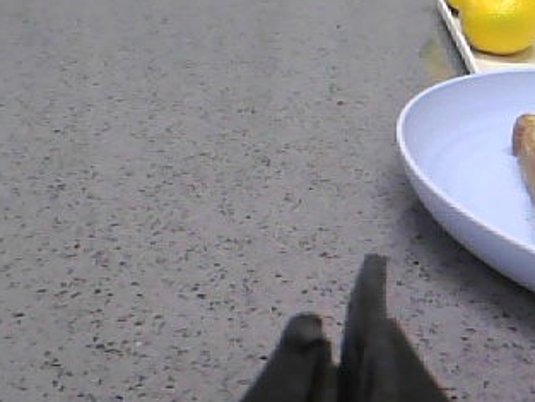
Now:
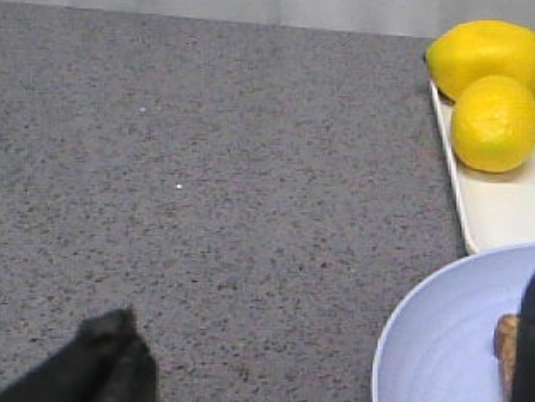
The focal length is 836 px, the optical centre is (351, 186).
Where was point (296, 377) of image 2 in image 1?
[317, 165]
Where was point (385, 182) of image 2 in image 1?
[397, 59]
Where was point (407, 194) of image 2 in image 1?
[419, 66]
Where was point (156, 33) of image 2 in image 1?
out of view
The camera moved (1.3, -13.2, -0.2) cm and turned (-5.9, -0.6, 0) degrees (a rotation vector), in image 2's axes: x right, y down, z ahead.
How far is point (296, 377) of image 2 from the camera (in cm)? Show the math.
In image 1: (317, 165)
Lens distortion: small
Without the rotation = (317, 165) rotated by (5.9, 0.6, 0) degrees = (326, 78)
Shift in y = 78 - 377 = -299 px
Pixels from centre = 78 - 186 = -108 px
Depth = (focal length * move down - pixels from centre * move ahead) / shift = (836 * (-13.2) - (-108) * (-0.2)) / (-299) = (-11035.2 - 21.6) / (-299) = -11056.8 / (-299) = 37.0 cm
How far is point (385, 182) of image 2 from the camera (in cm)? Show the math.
In image 1: (397, 59)
Lens distortion: small
Without the rotation = (397, 59) rotated by (5.9, 0.6, 0) degrees = (407, -31)
Shift in y = -31 - 182 = -213 px
Pixels from centre = -31 - 186 = -217 px
Depth = (focal length * move down - pixels from centre * move ahead) / shift = (836 * (-13.2) - (-217) * (-0.2)) / (-213) = (-11035.2 - 43.4) / (-213) = -11078.6 / (-213) = 52.0 cm
